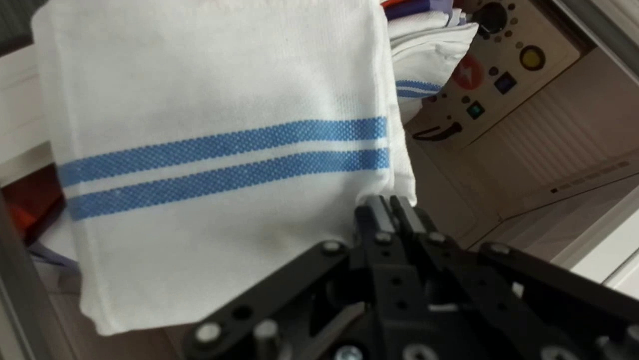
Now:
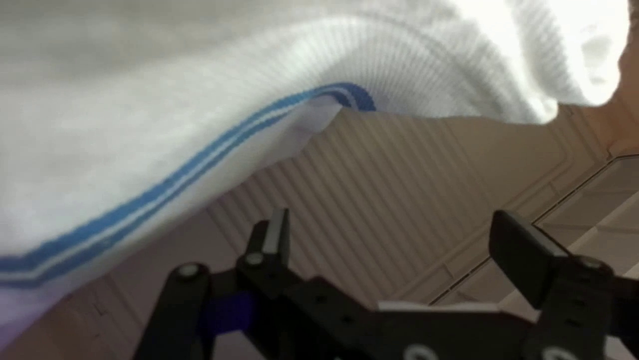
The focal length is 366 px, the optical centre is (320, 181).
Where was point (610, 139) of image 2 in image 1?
[497, 209]
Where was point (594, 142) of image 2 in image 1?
[489, 212]
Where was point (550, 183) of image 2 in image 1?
[464, 239]
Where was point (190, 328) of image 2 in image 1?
on the gripper
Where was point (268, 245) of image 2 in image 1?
on the gripper
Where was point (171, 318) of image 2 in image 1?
on the gripper
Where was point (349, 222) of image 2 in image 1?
hidden
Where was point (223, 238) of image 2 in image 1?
hidden
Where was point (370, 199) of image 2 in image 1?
hidden
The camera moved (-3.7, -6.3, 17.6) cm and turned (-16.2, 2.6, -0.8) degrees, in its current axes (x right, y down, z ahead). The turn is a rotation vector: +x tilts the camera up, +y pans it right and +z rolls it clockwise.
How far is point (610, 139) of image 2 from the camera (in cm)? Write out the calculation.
In image 1: (497, 209)
Lens distortion: small
Corrected for the turn = (497, 209) rotated by (16.2, -2.6, 0.8) degrees = (480, 107)
Shift in x = 480 - 610 = -130 px
Pixels from centre = 480 - 320 = 160 px
Depth = (focal length * move right - pixels from centre * move ahead) / shift = (366 * (-3.7) - 160 * 17.6) / (-130) = (-1354.2 - 2816) / (-130) = -4170.2 / (-130) = 32.1 cm
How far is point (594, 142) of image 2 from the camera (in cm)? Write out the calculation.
In image 1: (489, 212)
Lens distortion: small
Corrected for the turn = (489, 212) rotated by (16.2, -2.6, 0.8) degrees = (472, 110)
Shift in x = 472 - 594 = -122 px
Pixels from centre = 472 - 320 = 152 px
Depth = (focal length * move right - pixels from centre * move ahead) / shift = (366 * (-3.7) - 152 * 17.6) / (-122) = (-1354.2 - 2675.2) / (-122) = -4029.4 / (-122) = 33.0 cm
